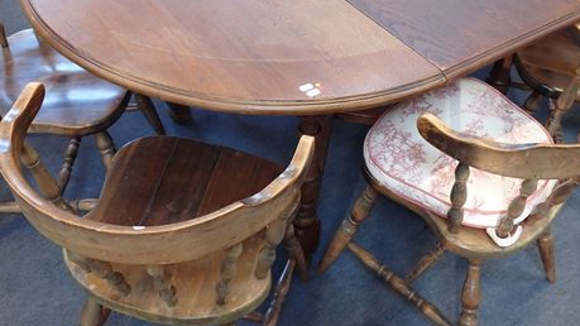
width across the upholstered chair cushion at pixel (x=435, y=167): 1.4 feet
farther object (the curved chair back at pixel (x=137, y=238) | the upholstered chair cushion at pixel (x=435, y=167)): the upholstered chair cushion
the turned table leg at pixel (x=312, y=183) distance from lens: 6.2 feet
